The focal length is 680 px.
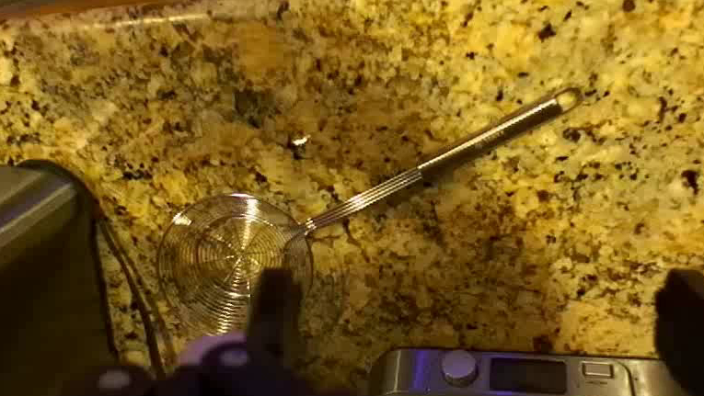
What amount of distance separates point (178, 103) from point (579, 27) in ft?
1.104

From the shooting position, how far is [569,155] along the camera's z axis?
0.538 metres

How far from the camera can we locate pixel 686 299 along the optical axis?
0.146m

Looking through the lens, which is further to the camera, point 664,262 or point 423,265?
point 423,265

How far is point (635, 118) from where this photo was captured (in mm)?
515

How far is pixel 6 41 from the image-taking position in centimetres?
61.7

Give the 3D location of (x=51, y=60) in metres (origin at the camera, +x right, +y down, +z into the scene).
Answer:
(-0.269, -0.123, 0.614)

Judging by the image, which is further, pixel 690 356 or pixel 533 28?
pixel 533 28

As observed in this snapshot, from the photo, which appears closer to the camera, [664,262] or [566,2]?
[566,2]

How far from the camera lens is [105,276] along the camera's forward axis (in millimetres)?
702

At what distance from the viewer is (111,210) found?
2.200 feet

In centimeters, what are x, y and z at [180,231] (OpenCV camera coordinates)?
(-16.8, 3.3, 66.1)

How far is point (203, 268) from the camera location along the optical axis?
2.210 feet

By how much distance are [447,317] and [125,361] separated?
374 mm

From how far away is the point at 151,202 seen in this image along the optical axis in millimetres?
655

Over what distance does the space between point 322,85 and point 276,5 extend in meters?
0.072

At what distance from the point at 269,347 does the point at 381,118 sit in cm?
45.0

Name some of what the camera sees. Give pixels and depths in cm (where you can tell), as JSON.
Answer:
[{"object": "silver appliance", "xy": [525, 388], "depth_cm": 57.1}, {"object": "wire strainer", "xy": [235, 255]}, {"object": "granite counter", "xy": [681, 48], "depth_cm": 48.8}]
